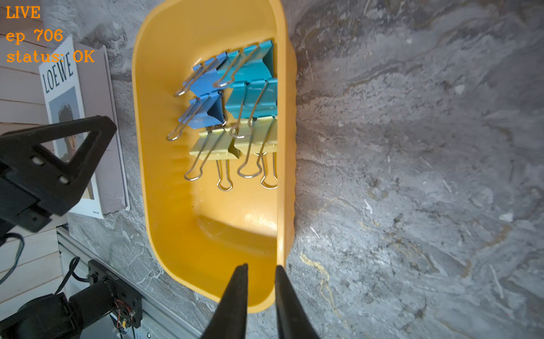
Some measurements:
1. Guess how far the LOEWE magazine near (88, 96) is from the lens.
About 30.0 cm
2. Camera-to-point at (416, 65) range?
About 14.0 cm
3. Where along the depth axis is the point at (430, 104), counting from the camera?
About 13.9 cm
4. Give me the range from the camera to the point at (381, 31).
About 14.7 cm
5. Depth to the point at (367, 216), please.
About 16.8 cm
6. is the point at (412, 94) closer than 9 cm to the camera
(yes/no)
No
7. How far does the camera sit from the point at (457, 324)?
About 14.8 cm
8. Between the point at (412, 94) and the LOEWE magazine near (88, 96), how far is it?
About 42.1 cm
